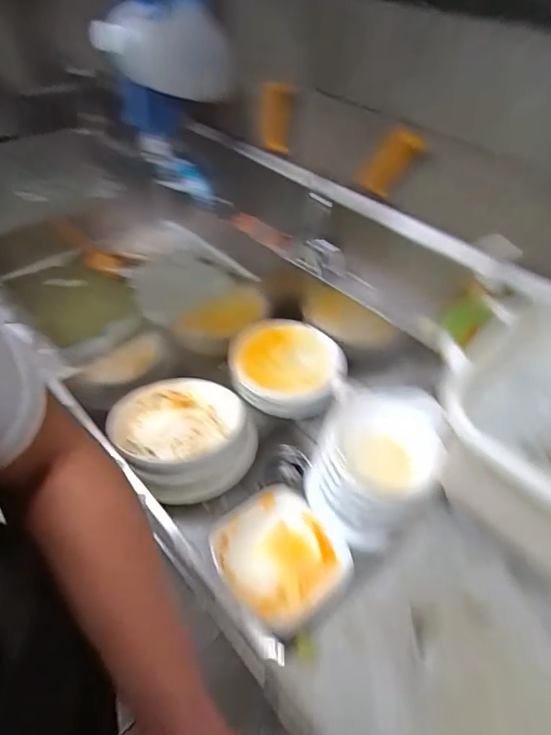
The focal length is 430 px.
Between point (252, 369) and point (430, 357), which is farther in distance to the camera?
point (252, 369)

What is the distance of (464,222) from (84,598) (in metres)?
0.817

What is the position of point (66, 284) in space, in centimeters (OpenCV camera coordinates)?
(-51.2, -20.3, 108.2)

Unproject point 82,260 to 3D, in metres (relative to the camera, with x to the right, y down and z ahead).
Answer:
(-0.504, -0.279, 1.155)

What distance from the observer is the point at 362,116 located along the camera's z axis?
34.89 inches

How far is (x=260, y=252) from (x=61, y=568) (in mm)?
839

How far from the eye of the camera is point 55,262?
1.159 m

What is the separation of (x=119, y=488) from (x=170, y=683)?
0.166 m

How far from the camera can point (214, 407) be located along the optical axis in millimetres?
869

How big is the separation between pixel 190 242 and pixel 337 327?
21.14 inches

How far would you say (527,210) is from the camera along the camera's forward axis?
72.6cm

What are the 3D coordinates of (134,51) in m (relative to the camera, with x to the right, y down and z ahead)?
(-0.283, -0.638, 0.886)

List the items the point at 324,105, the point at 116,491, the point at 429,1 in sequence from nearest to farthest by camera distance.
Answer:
the point at 116,491 → the point at 429,1 → the point at 324,105

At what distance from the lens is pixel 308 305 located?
1.014 m

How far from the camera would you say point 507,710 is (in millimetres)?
456

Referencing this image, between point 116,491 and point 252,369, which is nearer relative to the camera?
point 116,491

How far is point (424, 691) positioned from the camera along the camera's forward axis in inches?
18.37

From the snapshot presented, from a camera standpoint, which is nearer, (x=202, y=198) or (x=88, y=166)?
(x=202, y=198)

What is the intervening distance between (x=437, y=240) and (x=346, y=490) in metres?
0.455

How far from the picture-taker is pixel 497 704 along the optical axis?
0.459m

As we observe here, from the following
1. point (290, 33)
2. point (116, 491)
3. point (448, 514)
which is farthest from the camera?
point (290, 33)

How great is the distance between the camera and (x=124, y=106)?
4.432ft
